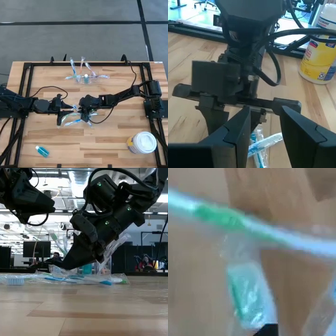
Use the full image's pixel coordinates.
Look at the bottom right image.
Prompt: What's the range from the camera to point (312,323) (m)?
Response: Approximately 0.138 m.

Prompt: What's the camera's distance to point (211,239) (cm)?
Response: It's 17.6 cm away.

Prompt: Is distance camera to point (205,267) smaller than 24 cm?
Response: Yes

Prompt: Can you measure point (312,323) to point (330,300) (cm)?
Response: I'd say 1.3 cm.

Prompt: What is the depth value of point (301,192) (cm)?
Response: Close to 17.4 cm.

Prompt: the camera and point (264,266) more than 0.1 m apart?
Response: Yes

